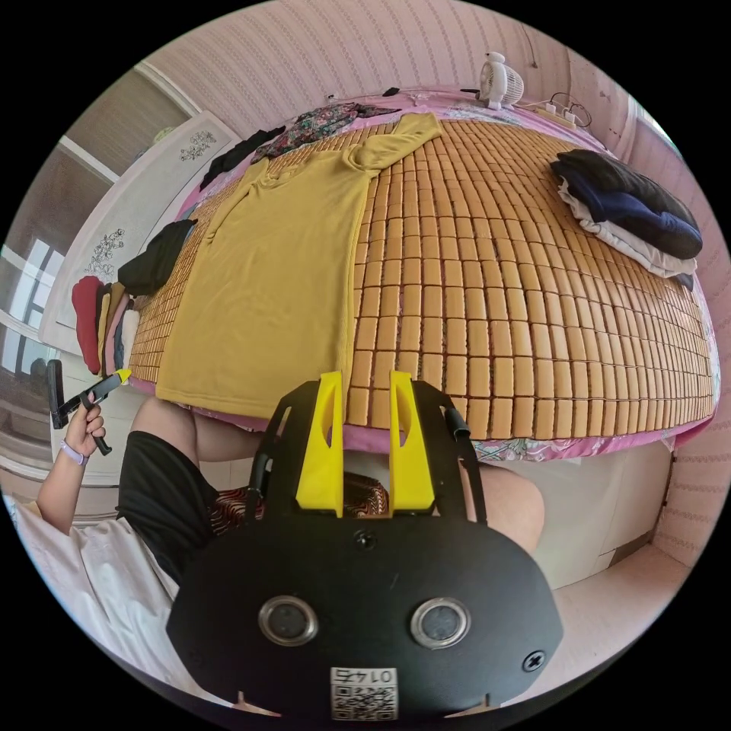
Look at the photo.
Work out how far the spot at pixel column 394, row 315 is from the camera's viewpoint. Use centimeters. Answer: about 23.4 centimeters
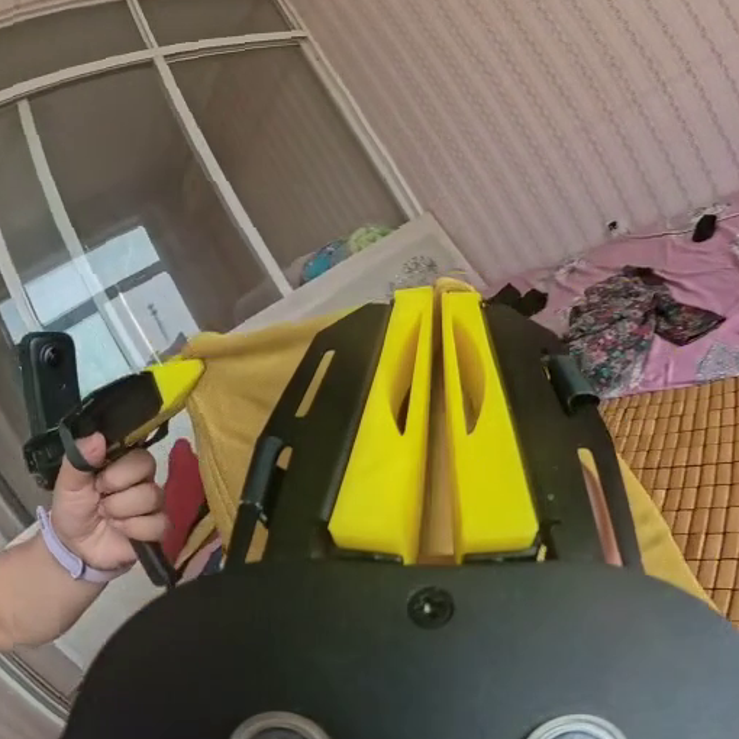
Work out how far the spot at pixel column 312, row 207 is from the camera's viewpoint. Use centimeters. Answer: about 196.5 centimeters
